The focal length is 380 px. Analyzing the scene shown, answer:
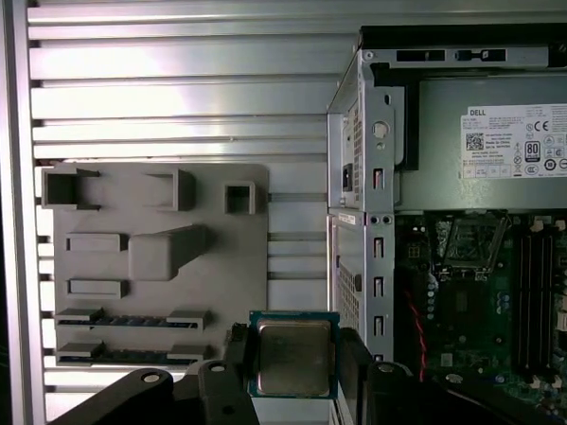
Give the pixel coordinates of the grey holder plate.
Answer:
(159, 274)

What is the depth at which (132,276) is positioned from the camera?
0.781 ft

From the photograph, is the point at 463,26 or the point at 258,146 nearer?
the point at 463,26

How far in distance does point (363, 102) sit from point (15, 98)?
1.213 feet

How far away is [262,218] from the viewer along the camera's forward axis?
376 millimetres

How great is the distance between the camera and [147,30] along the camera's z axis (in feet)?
1.239

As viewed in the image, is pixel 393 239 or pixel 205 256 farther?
pixel 205 256

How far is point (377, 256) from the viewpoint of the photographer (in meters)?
0.208

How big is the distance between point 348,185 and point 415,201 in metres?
0.109

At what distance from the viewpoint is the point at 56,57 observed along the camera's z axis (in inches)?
14.95

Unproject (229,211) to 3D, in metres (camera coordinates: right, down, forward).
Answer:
(-0.049, -0.001, 0.344)

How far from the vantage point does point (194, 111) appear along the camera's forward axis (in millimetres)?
379

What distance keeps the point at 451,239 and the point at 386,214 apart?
18.4cm

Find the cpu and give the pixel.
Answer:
(292,356)

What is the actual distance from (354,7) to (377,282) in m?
0.293

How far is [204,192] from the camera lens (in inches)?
14.80

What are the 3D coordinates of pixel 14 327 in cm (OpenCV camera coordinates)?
(-28.4, 12.1, 38.6)

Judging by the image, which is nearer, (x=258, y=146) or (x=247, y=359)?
(x=247, y=359)

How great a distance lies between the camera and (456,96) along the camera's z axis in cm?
22.0
